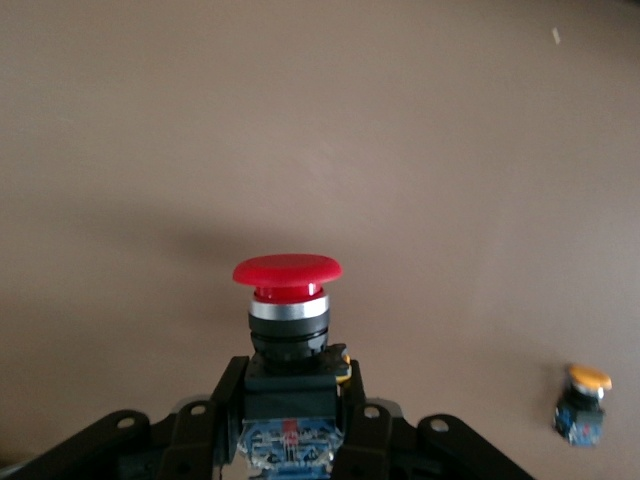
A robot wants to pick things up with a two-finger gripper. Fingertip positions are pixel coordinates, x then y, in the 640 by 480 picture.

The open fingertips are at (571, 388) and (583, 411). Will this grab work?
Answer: No

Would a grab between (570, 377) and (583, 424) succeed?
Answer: No

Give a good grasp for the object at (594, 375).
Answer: [[552, 380], [606, 389]]

